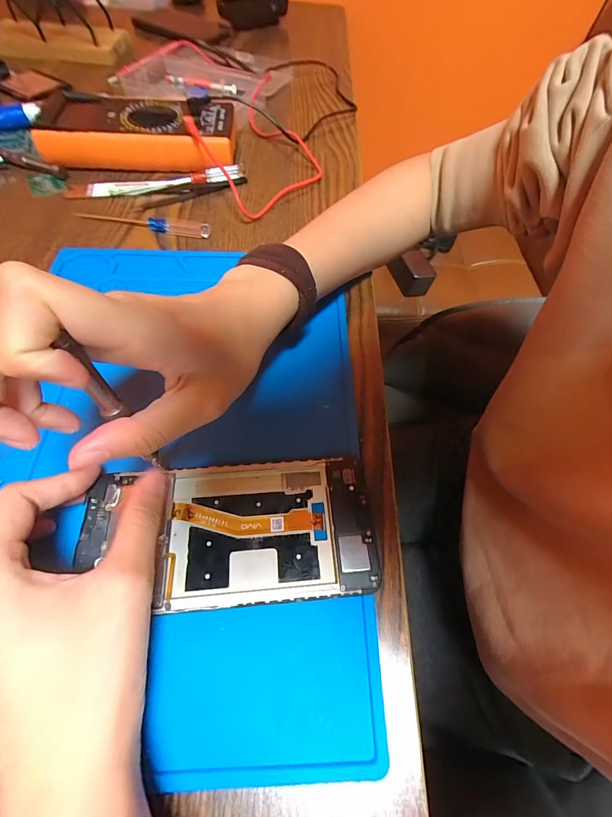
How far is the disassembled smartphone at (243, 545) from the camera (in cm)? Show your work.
Edge pixels: (74, 550), (373, 532)
Actual span across the line of sight ≈ 15.7 cm
Span in pixels = √((373 - 74)² + (550 - 532)²) = 300 px
Focal length ≈ 350 px
Distance from the camera = focal length × actual span / span in pixels = 350 × 15.7 / 300 = 18.3 cm
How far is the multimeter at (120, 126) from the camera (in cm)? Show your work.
Edge pixels: (30, 128), (235, 143)
Actual span across the line of sight ≈ 20.5 cm
Span in pixels = √((235 - 30)² + (143 - 128)²) = 206 px
Distance from the camera = focal length × actual span / span in pixels = 350 × 20.5 / 206 = 34.8 cm
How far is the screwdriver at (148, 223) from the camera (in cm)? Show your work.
Edge pixels: (76, 215), (210, 232)
Actual span across the line of sight ≈ 11.8 cm
Span in pixels = √((210 - 76)² + (232 - 215)²) = 135 px
Distance from the camera = focal length × actual span / span in pixels = 350 × 11.8 / 135 = 30.6 cm
